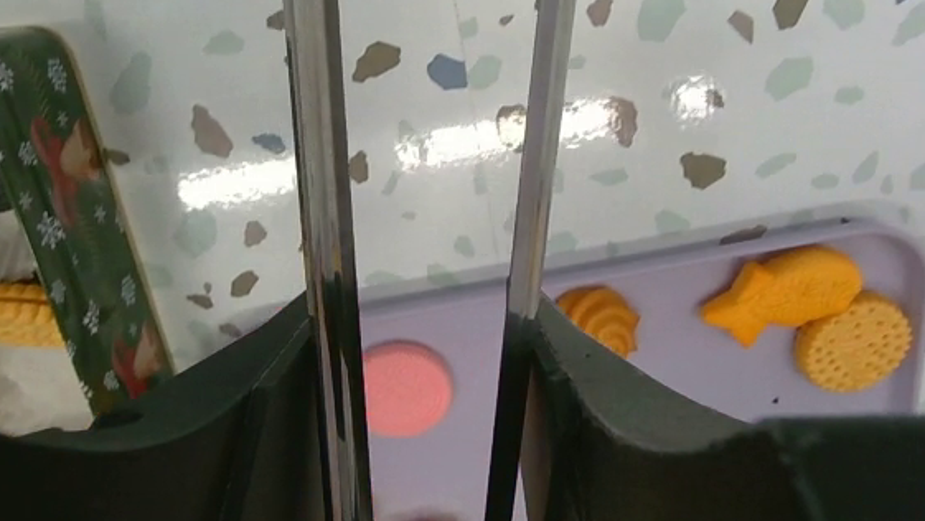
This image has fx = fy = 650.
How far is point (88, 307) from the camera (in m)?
0.209
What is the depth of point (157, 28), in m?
0.218
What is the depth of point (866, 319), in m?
0.268
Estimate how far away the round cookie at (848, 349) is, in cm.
27.1
